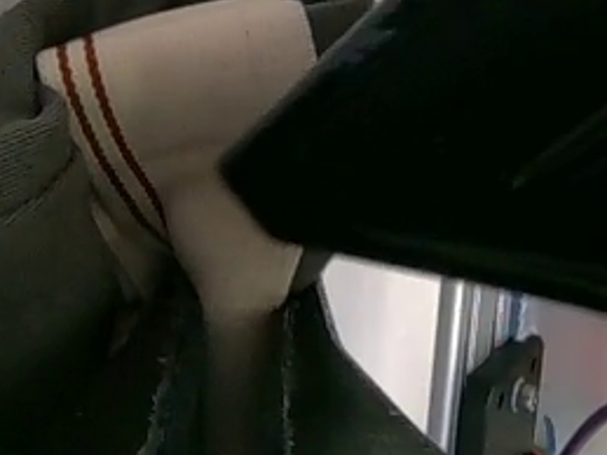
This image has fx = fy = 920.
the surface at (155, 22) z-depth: 0.12 meters
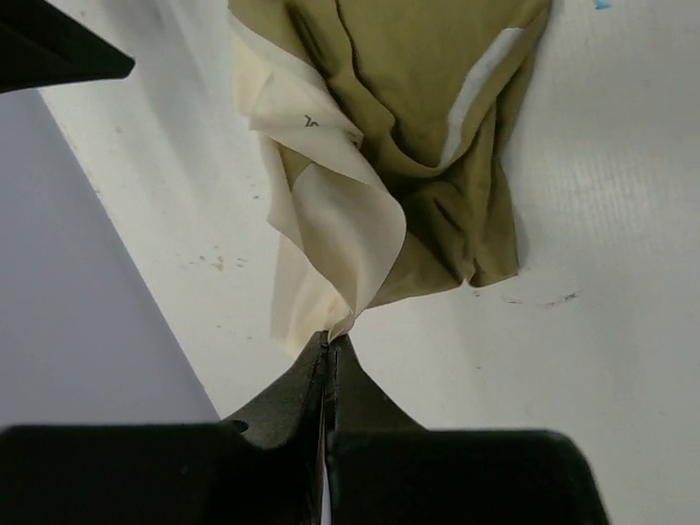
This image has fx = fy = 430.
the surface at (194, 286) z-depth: 0.52 meters
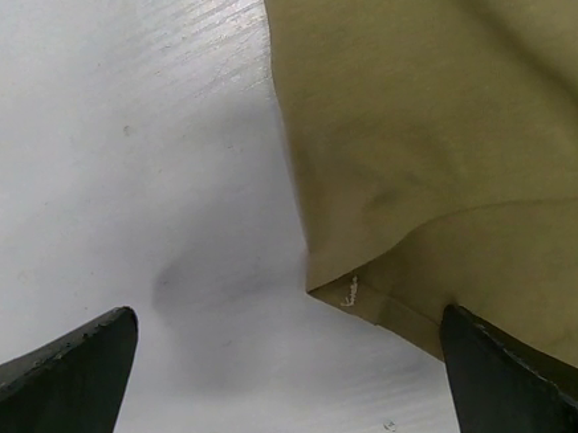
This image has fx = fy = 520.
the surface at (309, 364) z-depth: 0.16 meters
